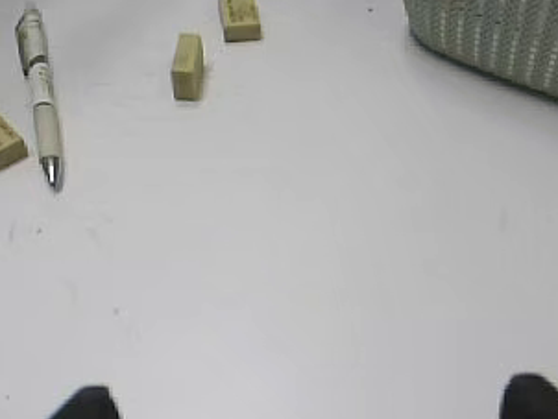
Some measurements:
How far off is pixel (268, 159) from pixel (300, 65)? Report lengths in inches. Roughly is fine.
3 inches
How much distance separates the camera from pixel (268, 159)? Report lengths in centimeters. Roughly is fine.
47 centimeters
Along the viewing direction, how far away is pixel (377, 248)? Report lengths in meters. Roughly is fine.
0.43 meters
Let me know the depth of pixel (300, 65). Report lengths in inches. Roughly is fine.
20 inches
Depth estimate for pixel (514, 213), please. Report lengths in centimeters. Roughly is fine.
44 centimeters
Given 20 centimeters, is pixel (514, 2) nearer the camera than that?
No
